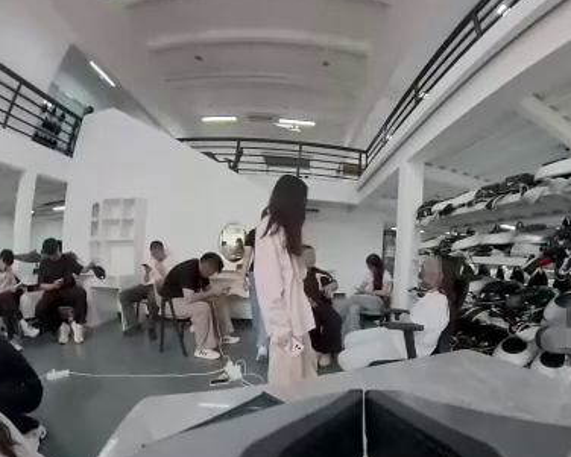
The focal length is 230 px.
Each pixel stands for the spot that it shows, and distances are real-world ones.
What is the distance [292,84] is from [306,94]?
0.587 metres

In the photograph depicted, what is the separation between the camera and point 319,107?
24.943 ft

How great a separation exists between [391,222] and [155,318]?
5.725 meters

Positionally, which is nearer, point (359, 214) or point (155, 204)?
point (155, 204)

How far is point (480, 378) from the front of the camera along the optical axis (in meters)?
0.432

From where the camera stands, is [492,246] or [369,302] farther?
[369,302]

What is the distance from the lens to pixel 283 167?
593.2 centimetres

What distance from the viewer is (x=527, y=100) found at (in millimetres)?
1160

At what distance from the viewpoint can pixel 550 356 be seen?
0.593m

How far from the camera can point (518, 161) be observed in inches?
85.67

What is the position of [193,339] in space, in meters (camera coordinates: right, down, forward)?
(-1.278, 1.374, 2.876)

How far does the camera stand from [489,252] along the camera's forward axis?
126.7 centimetres

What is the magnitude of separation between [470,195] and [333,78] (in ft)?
20.136

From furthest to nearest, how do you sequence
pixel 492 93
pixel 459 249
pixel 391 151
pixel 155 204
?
pixel 155 204
pixel 391 151
pixel 459 249
pixel 492 93

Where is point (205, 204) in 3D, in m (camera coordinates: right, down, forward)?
(-1.248, -0.393, 3.796)

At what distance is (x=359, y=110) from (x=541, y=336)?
7651 mm

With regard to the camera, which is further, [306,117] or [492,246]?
[306,117]

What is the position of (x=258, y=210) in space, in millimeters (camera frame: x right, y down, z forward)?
(-421, -289, 3834)

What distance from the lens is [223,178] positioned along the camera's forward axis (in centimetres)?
386.5

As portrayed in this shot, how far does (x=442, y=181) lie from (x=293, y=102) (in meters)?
6.046

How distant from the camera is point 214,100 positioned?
776.9cm

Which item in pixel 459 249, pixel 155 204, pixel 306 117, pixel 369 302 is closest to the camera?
pixel 459 249

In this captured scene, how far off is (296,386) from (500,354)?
5.025ft
